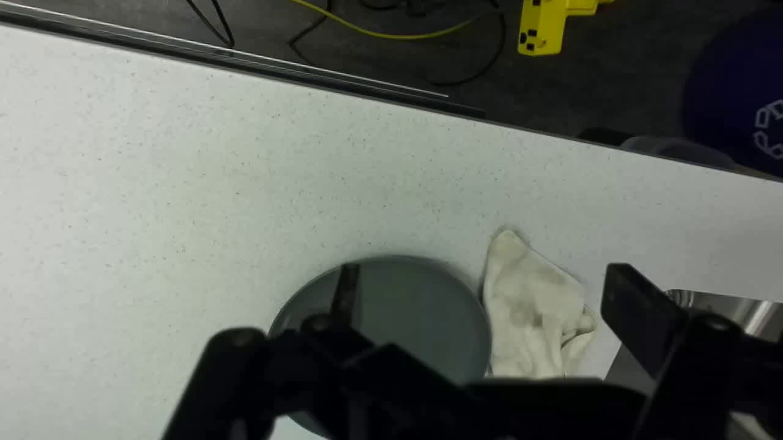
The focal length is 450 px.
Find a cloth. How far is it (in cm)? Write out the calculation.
Location: (542, 321)
Edge pixels: (485, 308), (583, 298)
Size in the image = sqrt((583 - 485)^2 + (308 - 298)^2) = 99 px
Real size ≈ 11.1 cm
Depth = focal length * real size / size in the image = 450 * 11.1 / 99 = 50.5 cm
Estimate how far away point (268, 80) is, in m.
0.406
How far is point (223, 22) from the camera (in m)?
1.131
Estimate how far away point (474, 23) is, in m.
1.228
